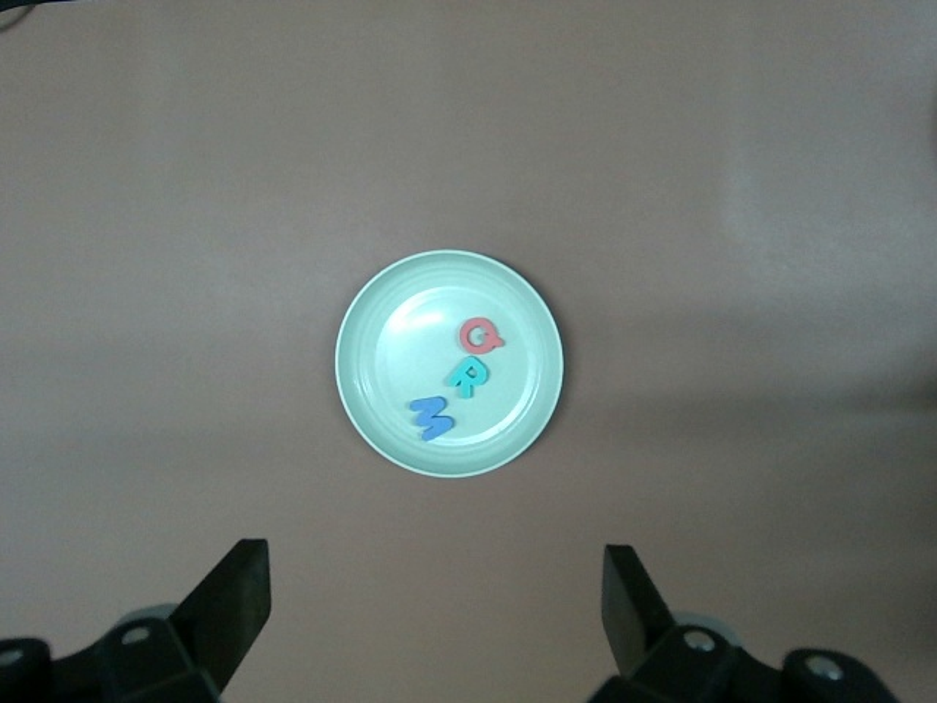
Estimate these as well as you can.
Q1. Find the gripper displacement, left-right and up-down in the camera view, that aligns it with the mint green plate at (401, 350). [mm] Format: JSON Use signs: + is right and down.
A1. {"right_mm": -55, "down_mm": -37}

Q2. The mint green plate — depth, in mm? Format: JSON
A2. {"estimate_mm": 518}

